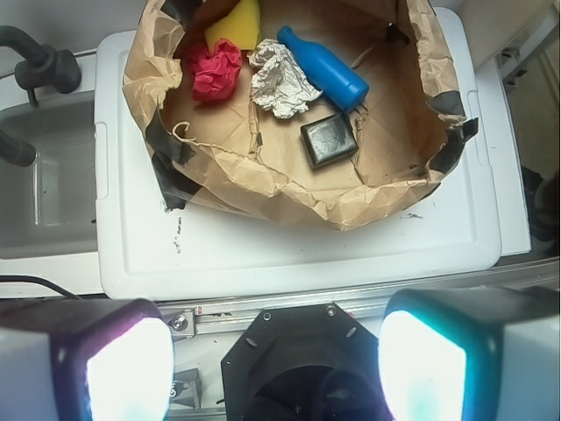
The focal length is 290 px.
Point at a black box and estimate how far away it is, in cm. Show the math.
Position in the image: (329, 139)
Opposite edges: (305, 149), (352, 132)
Span in pixels = √((352 - 305)² + (149 - 132)²) = 50 px
Actual span ≈ 4.9 cm
Depth = focal length × actual span / span in pixels = 290 × 4.9 / 50 = 28.4 cm
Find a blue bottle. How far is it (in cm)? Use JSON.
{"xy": [322, 67], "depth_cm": 27.8}
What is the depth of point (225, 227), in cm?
29.1
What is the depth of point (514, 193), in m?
0.293
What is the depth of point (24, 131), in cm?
32.4
